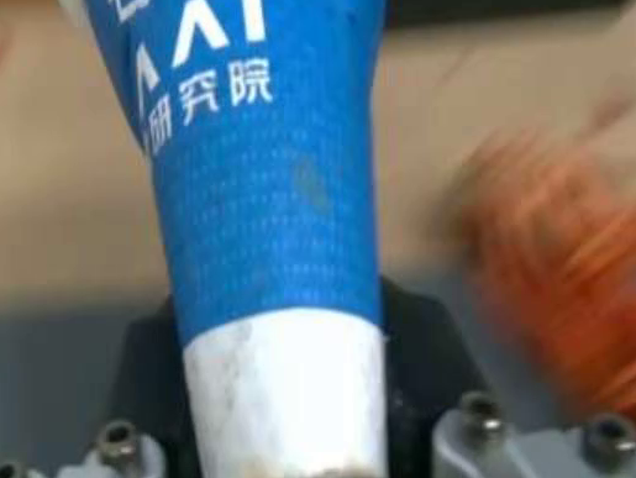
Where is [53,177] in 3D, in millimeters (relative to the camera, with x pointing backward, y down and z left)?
(-284, -23, 131)

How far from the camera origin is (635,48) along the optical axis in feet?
1.182

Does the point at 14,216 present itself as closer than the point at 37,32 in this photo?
Yes

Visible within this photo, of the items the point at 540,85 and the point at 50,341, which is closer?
the point at 50,341

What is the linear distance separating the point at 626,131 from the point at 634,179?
0.029 metres

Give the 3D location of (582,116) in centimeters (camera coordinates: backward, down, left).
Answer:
(-32.2, -4.5, -12.8)

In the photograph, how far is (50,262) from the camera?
25.1 centimetres

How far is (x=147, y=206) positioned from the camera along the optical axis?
27.3 cm

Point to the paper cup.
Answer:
[250,130]

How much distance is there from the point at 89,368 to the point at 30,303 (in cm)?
4.1

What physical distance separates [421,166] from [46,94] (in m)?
0.205

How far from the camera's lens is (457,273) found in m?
0.256

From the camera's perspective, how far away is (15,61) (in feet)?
1.104

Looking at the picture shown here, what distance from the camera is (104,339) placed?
0.749 feet

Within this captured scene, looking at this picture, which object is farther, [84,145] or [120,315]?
[84,145]

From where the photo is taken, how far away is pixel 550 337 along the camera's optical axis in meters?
0.227

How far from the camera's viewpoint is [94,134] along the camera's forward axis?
0.304 meters

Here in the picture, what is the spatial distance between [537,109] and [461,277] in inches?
4.17
